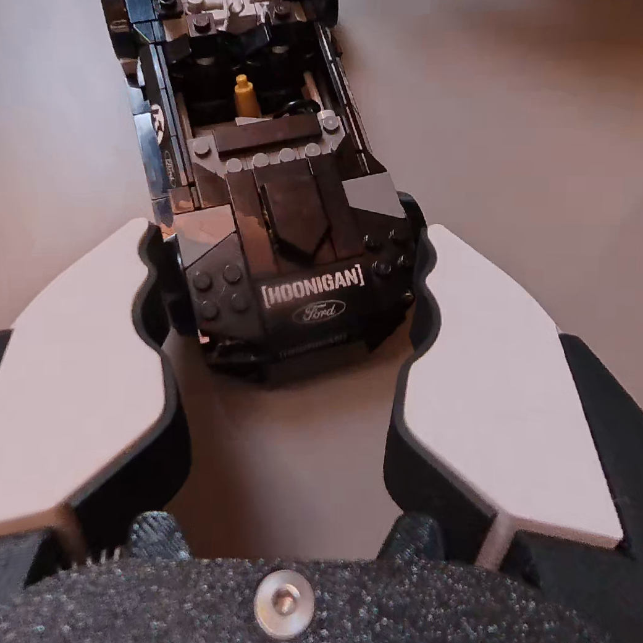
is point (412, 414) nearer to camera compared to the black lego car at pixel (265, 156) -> yes
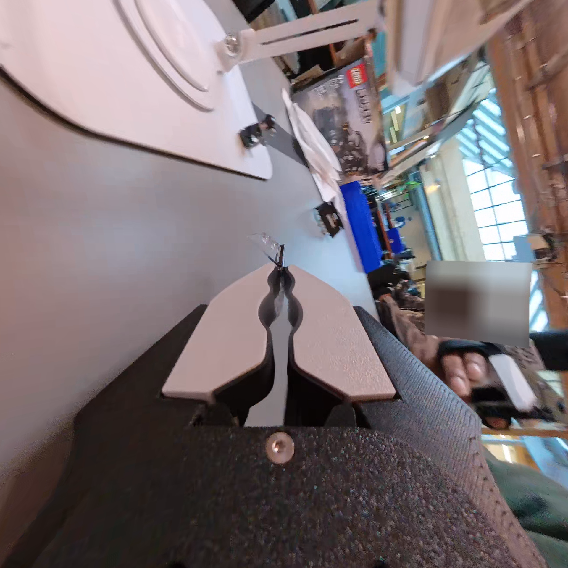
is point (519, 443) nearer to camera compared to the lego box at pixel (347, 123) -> no
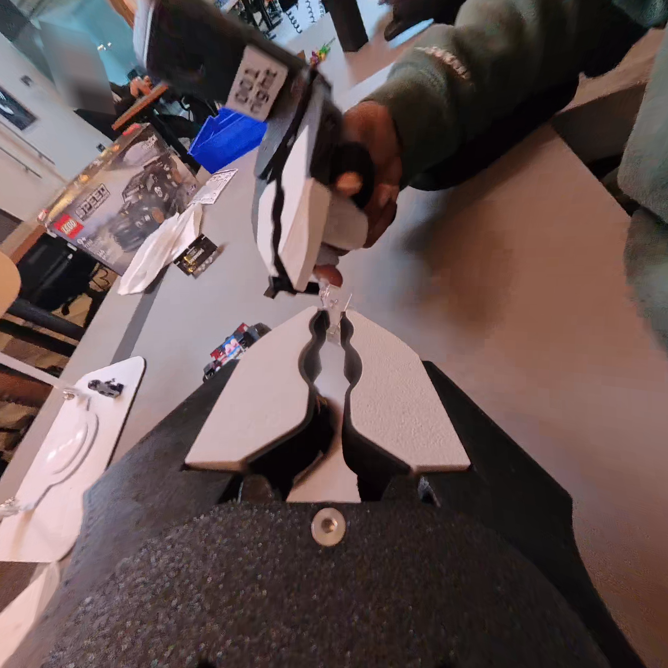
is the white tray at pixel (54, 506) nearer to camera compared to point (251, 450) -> no
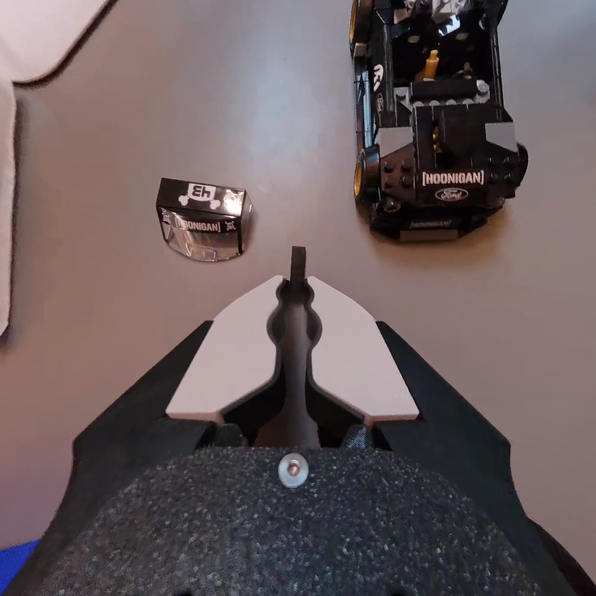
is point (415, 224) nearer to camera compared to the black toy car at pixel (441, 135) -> no
